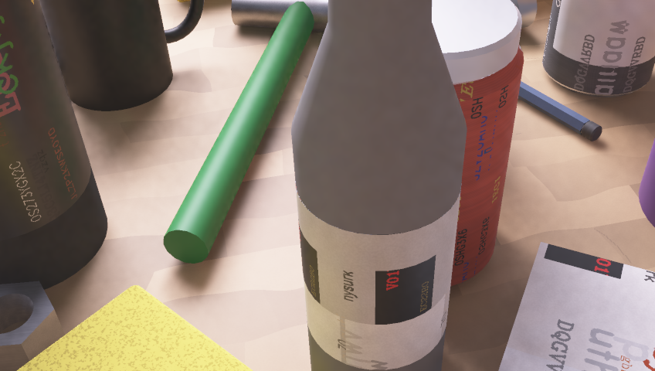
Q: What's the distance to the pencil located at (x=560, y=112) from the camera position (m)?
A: About 0.475m.
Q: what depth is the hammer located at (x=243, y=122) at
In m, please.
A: About 0.452m.
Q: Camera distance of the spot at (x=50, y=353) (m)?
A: About 0.306m.
